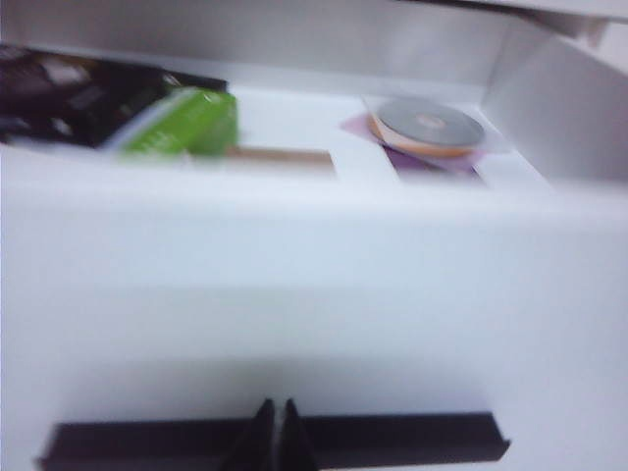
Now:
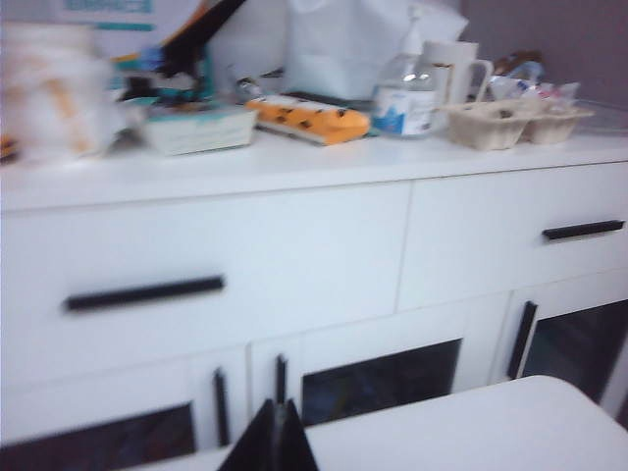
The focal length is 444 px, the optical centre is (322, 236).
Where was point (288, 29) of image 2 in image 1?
out of view
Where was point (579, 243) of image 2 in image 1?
out of view
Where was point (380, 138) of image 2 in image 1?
out of view
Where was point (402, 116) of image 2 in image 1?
out of view
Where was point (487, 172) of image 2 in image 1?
out of view
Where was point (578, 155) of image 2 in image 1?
out of view
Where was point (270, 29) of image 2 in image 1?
out of view
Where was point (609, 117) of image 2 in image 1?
out of view
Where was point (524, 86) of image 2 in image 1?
out of view
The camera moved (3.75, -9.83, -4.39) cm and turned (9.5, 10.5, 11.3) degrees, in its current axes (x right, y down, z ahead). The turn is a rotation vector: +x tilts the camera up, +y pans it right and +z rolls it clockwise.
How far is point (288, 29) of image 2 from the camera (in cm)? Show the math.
Match in image 1: out of view, so can't triangulate
Depth ≈ 70.3 cm
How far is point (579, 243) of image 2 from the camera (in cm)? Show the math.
Match in image 1: out of view, so can't triangulate
Depth ≈ 67.7 cm
